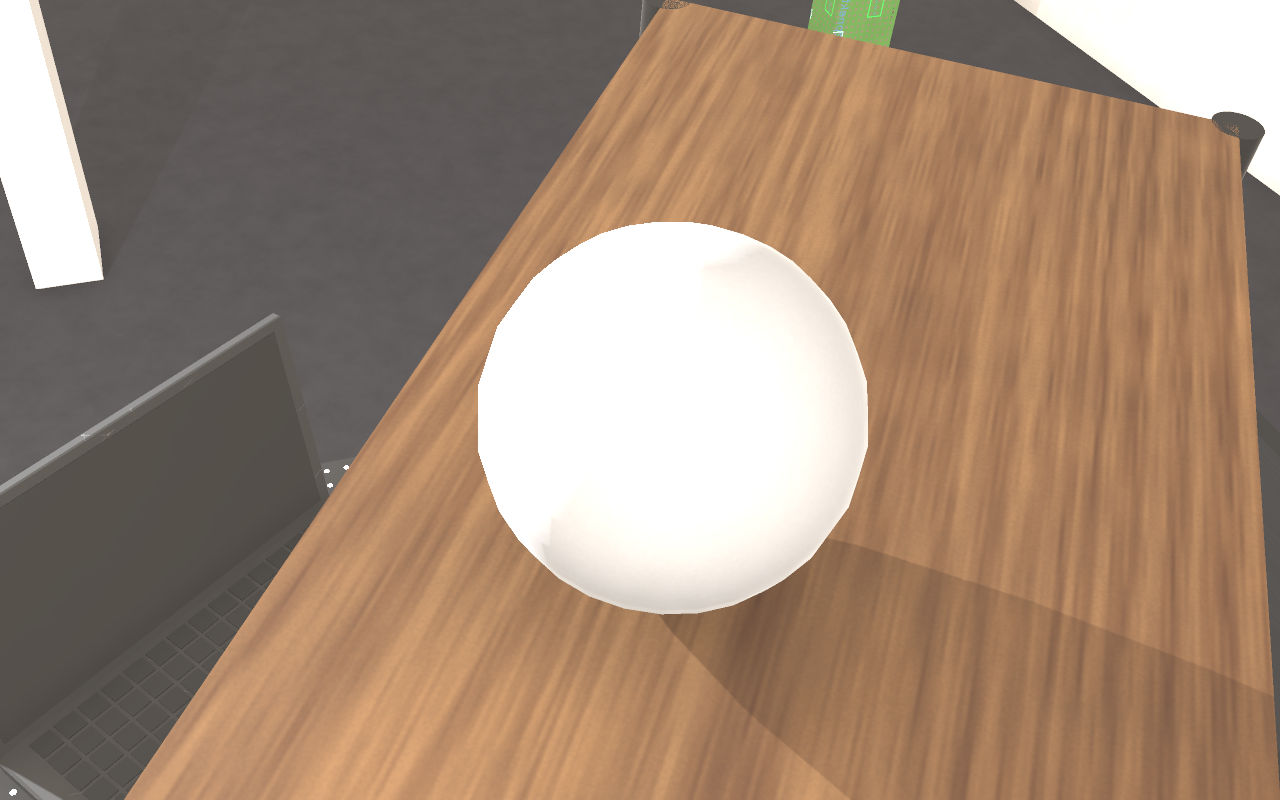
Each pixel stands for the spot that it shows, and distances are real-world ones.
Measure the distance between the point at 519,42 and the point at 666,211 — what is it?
3.148 meters

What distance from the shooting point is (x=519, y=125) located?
9.965ft

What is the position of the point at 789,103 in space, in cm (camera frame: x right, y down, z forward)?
(4.3, -8.4, 36.2)

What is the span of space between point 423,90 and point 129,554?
2.400 m

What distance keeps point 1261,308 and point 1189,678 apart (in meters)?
2.828

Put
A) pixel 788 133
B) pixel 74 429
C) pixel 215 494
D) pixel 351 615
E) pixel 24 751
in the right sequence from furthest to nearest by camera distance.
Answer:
pixel 74 429
pixel 215 494
pixel 24 751
pixel 788 133
pixel 351 615

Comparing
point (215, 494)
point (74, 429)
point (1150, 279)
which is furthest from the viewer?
point (74, 429)

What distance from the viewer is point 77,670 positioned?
34.69 inches

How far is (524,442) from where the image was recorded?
7.67 inches

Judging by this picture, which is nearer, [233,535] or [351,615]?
[351,615]

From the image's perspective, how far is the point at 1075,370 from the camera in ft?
0.945

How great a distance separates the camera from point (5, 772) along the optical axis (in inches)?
33.63

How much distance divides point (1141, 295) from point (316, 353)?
2226 mm

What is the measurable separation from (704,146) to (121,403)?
7.064 ft

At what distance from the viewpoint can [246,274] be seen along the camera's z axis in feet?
8.399

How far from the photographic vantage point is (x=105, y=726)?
2.873 ft

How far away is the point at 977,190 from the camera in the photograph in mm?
338

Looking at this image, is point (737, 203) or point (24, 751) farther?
point (24, 751)

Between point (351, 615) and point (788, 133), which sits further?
point (788, 133)

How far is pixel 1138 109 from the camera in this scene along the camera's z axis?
37.6 cm

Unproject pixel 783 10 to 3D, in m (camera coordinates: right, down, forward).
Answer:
(0.403, -1.094, 3.574)

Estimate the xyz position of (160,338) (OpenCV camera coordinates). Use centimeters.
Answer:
(-90.7, -11.6, 240.5)

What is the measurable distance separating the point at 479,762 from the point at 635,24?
3413mm
